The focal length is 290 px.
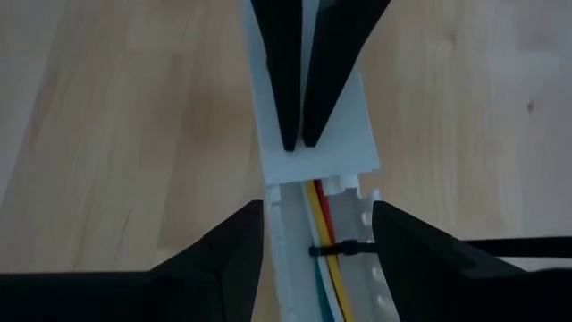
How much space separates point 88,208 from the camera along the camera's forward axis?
0.522 feet

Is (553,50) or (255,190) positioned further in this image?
(553,50)

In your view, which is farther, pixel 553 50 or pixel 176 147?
pixel 553 50

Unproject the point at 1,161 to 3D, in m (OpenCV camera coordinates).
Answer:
(-0.160, -0.001, 0.161)

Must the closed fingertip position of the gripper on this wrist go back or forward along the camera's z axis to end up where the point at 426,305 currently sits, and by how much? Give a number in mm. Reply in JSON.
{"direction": "back", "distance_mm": 40}

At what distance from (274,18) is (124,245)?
0.141 metres

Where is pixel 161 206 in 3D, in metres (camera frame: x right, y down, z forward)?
(-0.071, 0.024, 0.162)

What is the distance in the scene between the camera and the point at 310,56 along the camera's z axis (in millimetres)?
107

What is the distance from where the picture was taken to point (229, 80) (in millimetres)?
181

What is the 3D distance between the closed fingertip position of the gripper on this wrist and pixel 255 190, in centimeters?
6.6

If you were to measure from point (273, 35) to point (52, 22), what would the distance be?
176 millimetres

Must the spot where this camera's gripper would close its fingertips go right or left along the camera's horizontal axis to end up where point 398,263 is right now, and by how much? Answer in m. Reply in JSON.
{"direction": "right", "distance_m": 0.021}

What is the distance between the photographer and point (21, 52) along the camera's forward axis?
0.174 m

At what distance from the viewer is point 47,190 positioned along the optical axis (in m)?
0.159

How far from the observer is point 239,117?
176 mm

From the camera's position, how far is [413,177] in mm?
176

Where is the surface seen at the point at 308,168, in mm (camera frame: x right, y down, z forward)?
(8, 2, 113)

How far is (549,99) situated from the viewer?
195mm

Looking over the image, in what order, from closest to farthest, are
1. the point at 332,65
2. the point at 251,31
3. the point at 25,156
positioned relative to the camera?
1. the point at 332,65
2. the point at 251,31
3. the point at 25,156

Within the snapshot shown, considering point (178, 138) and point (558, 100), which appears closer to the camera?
point (178, 138)

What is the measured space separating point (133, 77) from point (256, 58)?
3.92 inches

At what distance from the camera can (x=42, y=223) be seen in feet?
0.511

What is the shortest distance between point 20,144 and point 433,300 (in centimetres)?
21.3

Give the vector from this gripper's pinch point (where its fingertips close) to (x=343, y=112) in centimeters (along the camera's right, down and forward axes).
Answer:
(1.2, -3.9, 0.9)

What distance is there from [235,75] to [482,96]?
0.532 ft

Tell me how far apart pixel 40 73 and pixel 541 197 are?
31.6cm

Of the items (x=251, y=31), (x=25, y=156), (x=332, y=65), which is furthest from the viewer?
(x=25, y=156)
